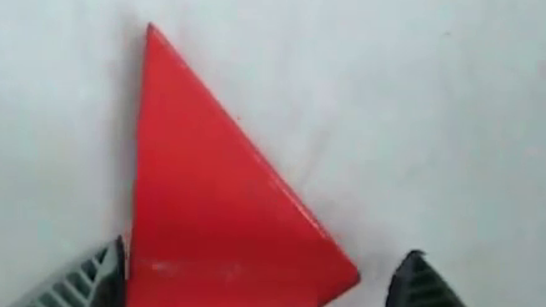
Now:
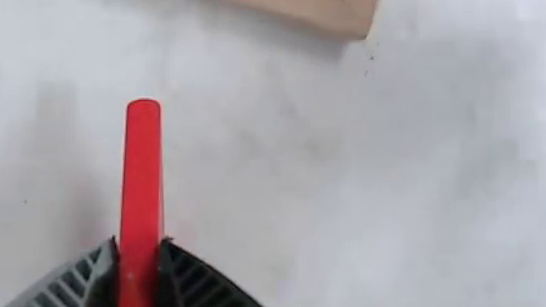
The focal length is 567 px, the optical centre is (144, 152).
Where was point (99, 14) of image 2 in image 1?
out of view
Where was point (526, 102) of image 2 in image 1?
out of view
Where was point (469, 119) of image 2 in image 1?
out of view
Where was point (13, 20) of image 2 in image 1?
out of view
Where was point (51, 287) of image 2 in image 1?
on the gripper
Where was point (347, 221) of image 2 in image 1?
out of view
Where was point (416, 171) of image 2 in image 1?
out of view
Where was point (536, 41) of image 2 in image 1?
out of view
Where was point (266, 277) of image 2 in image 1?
out of view
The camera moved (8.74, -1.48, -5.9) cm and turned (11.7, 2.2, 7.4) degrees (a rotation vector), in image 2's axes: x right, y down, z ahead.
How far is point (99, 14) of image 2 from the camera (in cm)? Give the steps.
In image 1: out of view, so can't triangulate
Depth by eye ≈ 15.9 cm
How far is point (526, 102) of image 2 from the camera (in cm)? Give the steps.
In image 1: out of view, so can't triangulate
Depth by eye ≈ 17.1 cm
